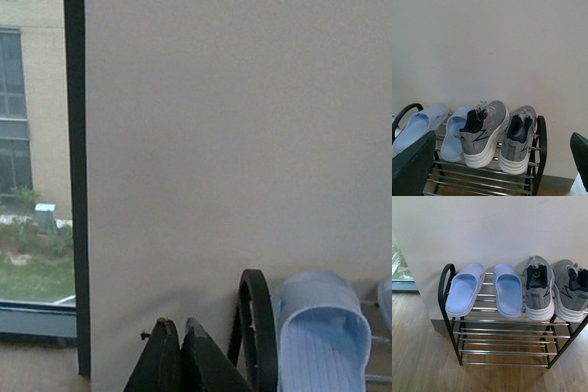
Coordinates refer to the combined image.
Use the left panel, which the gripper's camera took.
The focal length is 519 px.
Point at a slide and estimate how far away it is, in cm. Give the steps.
Pixel: (324, 360)
Opposite edges: (277, 366), (366, 363)
Span in the image = √((366 − 277)² + (366 − 363)²) = 89 px
Physical span ≈ 8.7 cm
Distance = focal length × physical span / span in the image = 519 × 8.7 / 89 = 50.7 cm
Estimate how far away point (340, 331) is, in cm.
54.0
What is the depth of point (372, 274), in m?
0.639
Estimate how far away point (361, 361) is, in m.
0.506
